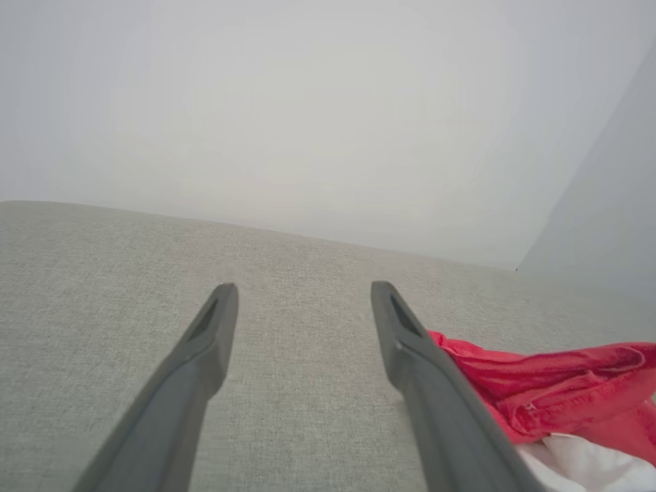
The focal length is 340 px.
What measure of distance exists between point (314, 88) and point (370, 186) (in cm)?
20.0

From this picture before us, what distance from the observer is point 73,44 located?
43.2cm

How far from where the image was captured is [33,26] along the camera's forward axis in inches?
16.14

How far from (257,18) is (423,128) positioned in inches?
12.47

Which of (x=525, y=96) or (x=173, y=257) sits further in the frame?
(x=525, y=96)

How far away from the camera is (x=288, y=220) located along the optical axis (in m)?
0.630

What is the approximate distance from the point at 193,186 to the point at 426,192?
42.8cm

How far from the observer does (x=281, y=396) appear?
0.732 ft

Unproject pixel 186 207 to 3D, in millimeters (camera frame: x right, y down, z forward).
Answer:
(-251, -69, 582)

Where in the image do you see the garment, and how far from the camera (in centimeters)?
[576,395], 19.2 centimeters

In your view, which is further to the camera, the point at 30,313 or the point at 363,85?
the point at 363,85

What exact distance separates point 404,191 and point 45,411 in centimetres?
58.9

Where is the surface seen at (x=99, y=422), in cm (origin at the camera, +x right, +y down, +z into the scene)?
(-12.9, 10.0, 18.1)

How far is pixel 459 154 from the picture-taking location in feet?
2.041

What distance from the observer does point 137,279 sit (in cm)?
28.7

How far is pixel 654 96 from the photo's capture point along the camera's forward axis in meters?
0.627

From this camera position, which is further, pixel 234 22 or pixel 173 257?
pixel 234 22

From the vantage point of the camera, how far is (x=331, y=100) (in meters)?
0.533
